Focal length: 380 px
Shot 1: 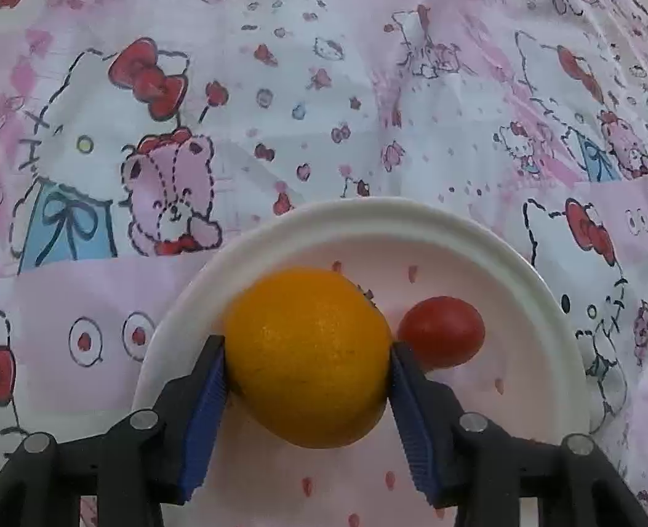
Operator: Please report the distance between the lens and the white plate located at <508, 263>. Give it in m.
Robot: 0.167 metres
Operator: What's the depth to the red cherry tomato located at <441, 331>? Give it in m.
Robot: 0.147 metres
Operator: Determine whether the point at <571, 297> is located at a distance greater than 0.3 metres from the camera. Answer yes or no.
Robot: no
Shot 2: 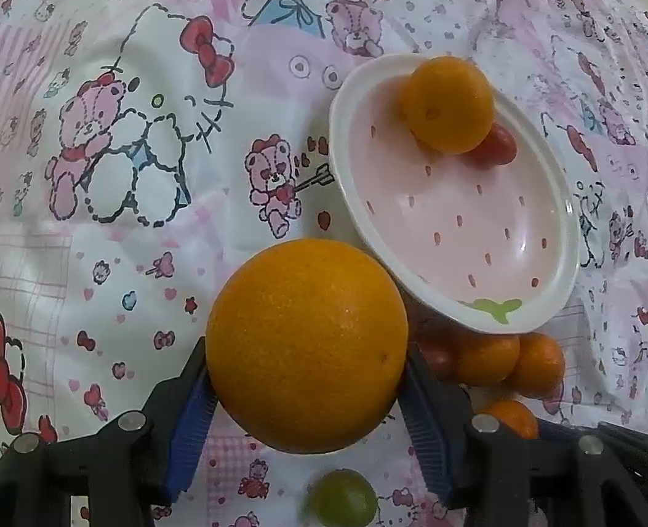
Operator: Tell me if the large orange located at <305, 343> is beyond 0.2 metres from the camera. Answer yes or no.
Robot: no
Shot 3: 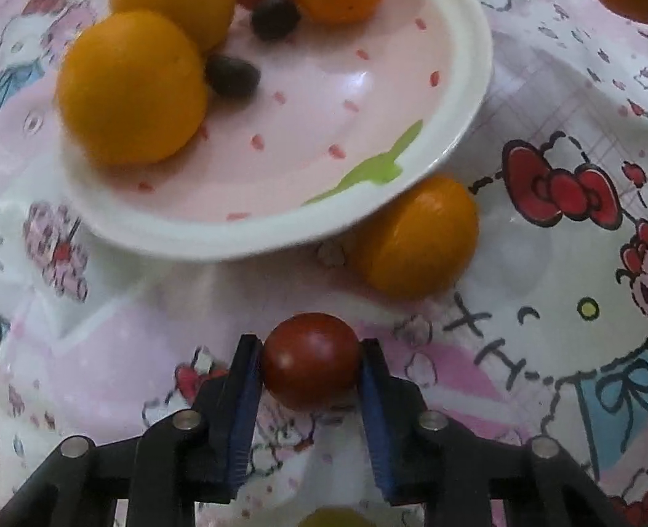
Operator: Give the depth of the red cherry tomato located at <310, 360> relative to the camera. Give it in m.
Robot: 0.104 metres
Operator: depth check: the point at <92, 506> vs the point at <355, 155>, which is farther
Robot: the point at <355, 155>
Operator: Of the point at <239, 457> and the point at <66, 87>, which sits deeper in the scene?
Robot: the point at <66, 87>
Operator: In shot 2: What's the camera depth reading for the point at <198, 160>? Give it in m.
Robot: 0.178 metres
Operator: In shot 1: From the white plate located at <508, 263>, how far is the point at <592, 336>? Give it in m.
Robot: 0.074 metres
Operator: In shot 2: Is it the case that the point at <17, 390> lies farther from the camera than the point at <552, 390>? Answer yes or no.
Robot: no
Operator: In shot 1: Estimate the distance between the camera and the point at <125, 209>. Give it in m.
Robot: 0.145 metres
